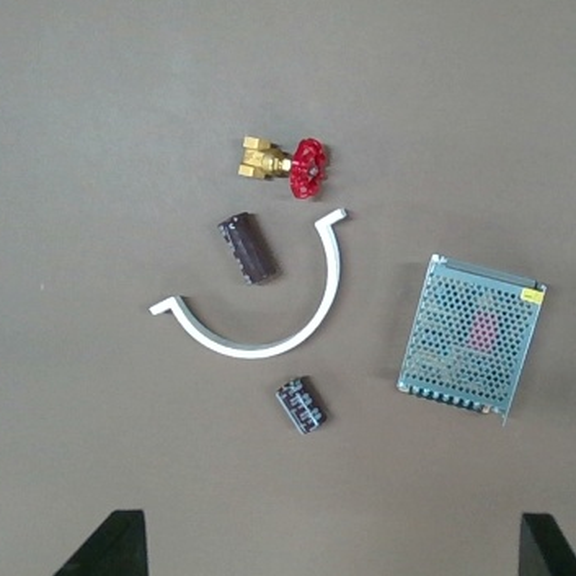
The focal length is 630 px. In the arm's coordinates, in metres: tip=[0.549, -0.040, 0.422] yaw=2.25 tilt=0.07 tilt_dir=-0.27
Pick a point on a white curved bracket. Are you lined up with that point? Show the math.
White curved bracket: at (224, 346)
Spot straight below the gripper: (387, 316)
Offset right in the image: about -0.151 m
Offset up in the image: about -0.023 m
Image right, in the arm's axes = (cos(yaw), sin(yaw)) = (cos(2.25), sin(2.25)) = (-0.628, 0.778)
Image up, in the arm's axes = (-sin(yaw), cos(yaw)) = (-0.778, -0.628)
Move = offset right * image right + offset up * image up = -0.151 * (-0.628, 0.778) + (-0.023) * (-0.778, -0.628) = (0.113, -0.103) m
New position = tip + move = (0.549, -0.040) + (0.113, -0.103) = (0.662, -0.143) m
Distance to move = sqrt(0.113^2 + (-0.103)^2) = 0.153 m
Lined up (within 0.02 m)? 0.153 >= 0.02, so no
